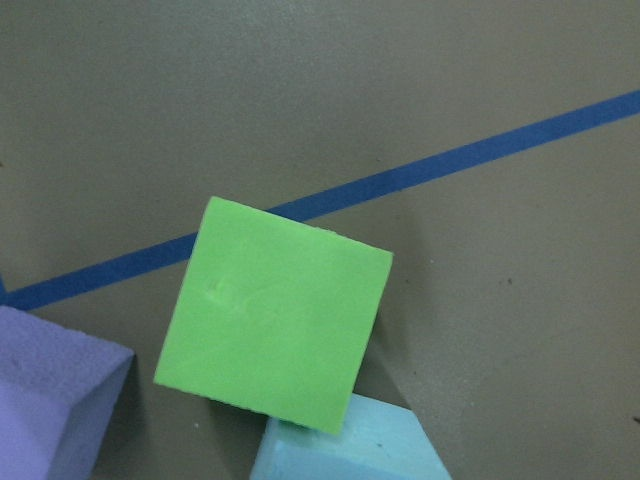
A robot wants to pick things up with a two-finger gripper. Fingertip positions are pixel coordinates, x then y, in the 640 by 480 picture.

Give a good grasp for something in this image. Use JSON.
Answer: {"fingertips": [[170, 265], [383, 331]]}

